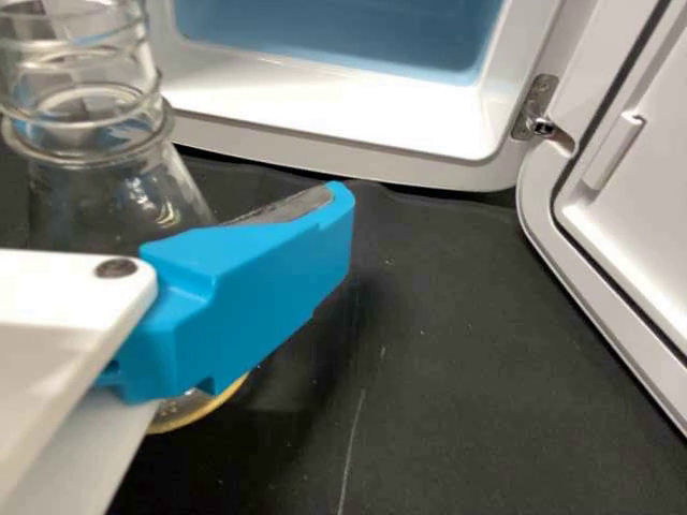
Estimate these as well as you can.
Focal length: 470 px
### Find the depth of the spot at pixel (x=430, y=433). Give it in inches.
7.0

### Compute the depth of the spot at pixel (x=376, y=34) in camera coordinates. Give it in inches.
14.3

### Give an estimate of the distance between the spot at pixel (x=212, y=26) and the spot at pixel (x=297, y=449). Give it in inches.
11.7

### closer one? the spot at pixel (x=121, y=50) / the spot at pixel (x=212, y=26)
spot at pixel (x=121, y=50)

